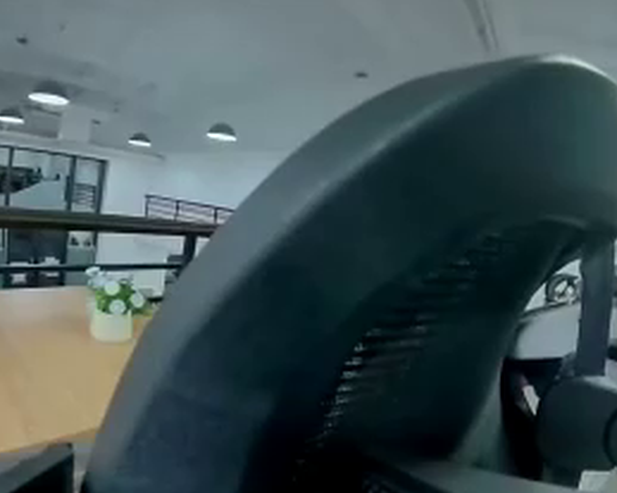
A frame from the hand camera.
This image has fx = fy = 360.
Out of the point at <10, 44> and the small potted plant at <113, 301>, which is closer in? I'd say the small potted plant at <113, 301>.
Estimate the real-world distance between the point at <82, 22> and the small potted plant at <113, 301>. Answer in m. Roughly 4.84 metres.
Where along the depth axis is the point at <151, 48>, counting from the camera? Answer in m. Close to 4.57 metres.
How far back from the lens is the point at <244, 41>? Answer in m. Looks like 4.54 metres.
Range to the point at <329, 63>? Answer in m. Estimated at 5.11 metres.
